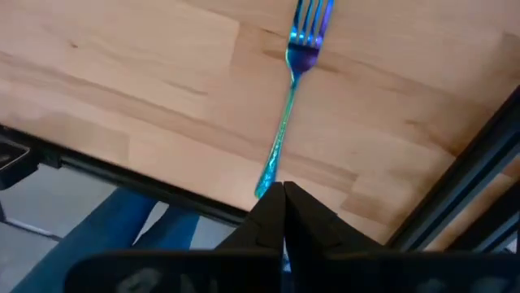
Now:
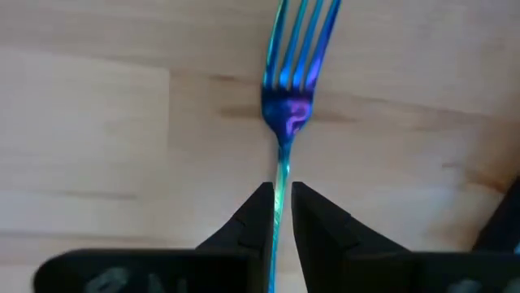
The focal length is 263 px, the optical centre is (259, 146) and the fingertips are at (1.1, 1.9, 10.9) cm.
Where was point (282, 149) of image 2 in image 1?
[294, 81]
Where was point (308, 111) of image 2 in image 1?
[314, 60]
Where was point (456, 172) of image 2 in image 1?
[415, 129]
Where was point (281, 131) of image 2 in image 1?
[295, 70]
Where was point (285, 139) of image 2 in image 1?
[297, 76]
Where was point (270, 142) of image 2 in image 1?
[287, 76]
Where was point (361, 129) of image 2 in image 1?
[350, 81]
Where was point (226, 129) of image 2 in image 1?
[263, 63]
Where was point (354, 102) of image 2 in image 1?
[348, 62]
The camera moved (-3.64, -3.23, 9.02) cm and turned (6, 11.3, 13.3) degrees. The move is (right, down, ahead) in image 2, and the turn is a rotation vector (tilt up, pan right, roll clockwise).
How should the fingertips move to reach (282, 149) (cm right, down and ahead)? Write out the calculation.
In image 1: (294, 81)
Lens distortion: small
Corrected for the turn = (294, 81) rotated by (-6, -11.3, -13.3) degrees = (230, 109)
Disparity in x = 230 - 282 = -52 px
Pixels from centre = 230 - 259 = -29 px
Depth = (focal length * move right - pixels from centre * move ahead) / disparity = (263 * (-3.64) - (-29) * 9.02) / (-52) = (-957.32 - (-261.58)) / (-52) = -695.74 / (-52) = 13.4 cm
Right of the camera = (x - centre x) * depth / focal length = (282 - 259) * 13.4 / 263 = 1.2 cm
Down from the camera = (y - centre y) * depth / focal length = (149 - 146) * 13.4 / 263 = 0.2 cm
Offset = (right, down, depth) - fingertips = (1.2, 0.2, 13.4) - (1.1, 1.9, 10.9) = (0.1, -1.7, 2.5) cm
Between the fingers? no
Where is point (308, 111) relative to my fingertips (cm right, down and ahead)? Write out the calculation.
In image 1: (314, 60)
Lens distortion: small
Corrected for the turn = (314, 60) rotated by (-6, -11.3, -13.3) degrees = (244, 86)
Disparity in x = 244 - 308 = -64 px
Pixels from centre = 244 - 259 = -15 px
Depth = (focal length * move right - pixels from centre * move ahead) / disparity = (263 * (-3.64) - (-15) * 9.02) / (-64) = (-957.32 - (-135.3)) / (-64) = -822.02 / (-64) = 12.8 cm
Right of the camera = (x - centre x) * depth / focal length = (308 - 259) * 12.8 / 263 = 2.4 cm
Down from the camera = (y - centre y) * depth / focal length = (111 - 146) * 12.8 / 263 = -1.7 cm
Offset = (right, down, depth) - fingertips = (2.4, -1.7, 12.8) - (1.1, 1.9, 10.9) = (1.3, -3.6, 1.9) cm
Between the fingers? no
